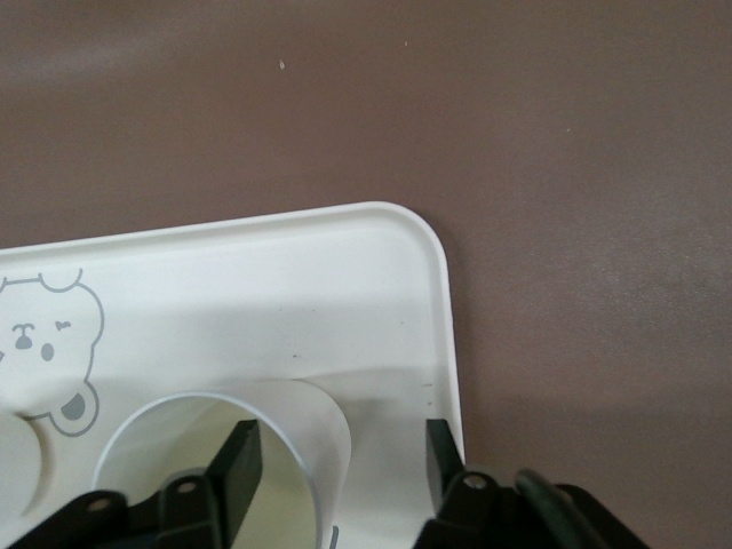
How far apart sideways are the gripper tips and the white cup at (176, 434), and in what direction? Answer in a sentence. The left/right displacement of the white cup at (176, 434) relative to the tool tip is 63mm to the left.
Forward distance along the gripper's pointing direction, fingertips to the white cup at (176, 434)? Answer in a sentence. The along-axis distance from the fingertips to the white cup at (176, 434) works out to 5mm.
